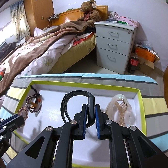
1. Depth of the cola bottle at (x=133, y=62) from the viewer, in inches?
Depth: 28.8 inches.
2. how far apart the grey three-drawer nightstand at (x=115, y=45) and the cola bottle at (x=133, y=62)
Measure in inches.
It's about 11.1 inches.
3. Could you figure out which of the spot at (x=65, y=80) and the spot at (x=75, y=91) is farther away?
The spot at (x=65, y=80) is further away.
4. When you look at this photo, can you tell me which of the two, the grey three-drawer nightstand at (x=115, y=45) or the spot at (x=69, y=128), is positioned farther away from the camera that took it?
It would be the grey three-drawer nightstand at (x=115, y=45).
